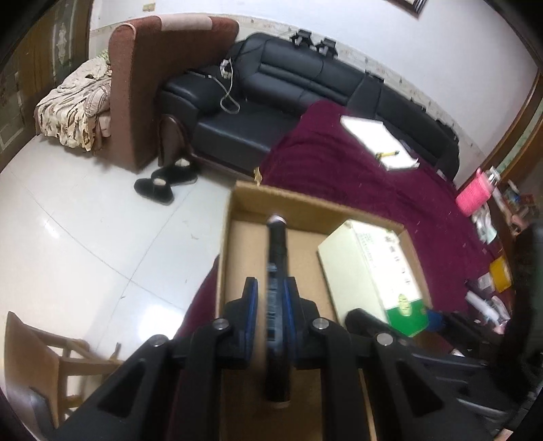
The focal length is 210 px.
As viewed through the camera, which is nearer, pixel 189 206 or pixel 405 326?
pixel 405 326

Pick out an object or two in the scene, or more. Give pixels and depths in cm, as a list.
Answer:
- thin black stick [277, 244]: 15.5 cm

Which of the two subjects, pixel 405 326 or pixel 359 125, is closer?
pixel 405 326

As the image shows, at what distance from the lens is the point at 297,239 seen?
181 millimetres

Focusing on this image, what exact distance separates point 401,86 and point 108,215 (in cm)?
212.5

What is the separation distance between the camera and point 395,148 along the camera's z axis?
1.447 feet

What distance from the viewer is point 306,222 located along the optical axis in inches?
7.11

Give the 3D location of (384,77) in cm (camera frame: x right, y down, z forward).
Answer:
(82.6, -110.4, 105.9)

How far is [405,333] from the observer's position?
0.11 metres

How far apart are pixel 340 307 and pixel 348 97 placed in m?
1.37

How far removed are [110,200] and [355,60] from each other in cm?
185.9

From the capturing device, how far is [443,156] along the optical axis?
1.12 meters

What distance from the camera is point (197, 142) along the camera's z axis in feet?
3.22

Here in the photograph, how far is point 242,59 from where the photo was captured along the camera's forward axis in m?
1.01

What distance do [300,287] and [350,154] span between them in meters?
0.27

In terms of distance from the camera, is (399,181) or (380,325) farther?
(399,181)

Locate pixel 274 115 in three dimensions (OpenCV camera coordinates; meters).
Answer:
(0.022, -0.676, 1.123)

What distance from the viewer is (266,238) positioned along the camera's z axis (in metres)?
0.17
